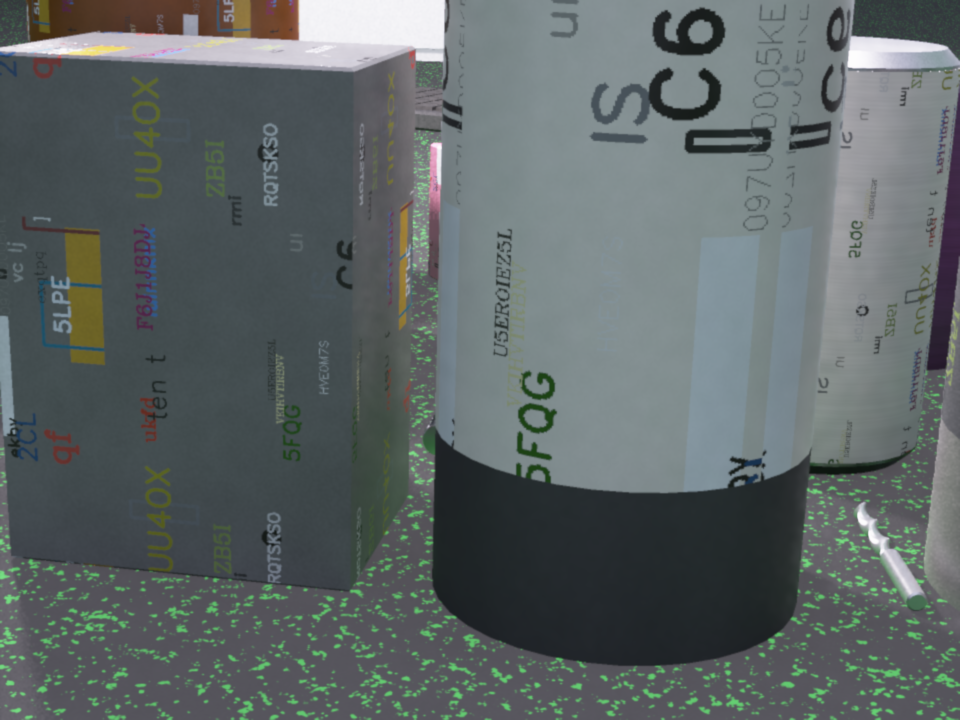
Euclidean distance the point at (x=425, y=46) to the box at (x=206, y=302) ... 134 cm
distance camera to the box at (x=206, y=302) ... 35 cm
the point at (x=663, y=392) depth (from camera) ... 31 cm
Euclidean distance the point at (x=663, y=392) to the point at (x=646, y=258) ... 3 cm
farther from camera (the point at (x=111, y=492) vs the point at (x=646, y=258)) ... the point at (x=111, y=492)
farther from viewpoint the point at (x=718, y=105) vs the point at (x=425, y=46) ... the point at (x=425, y=46)
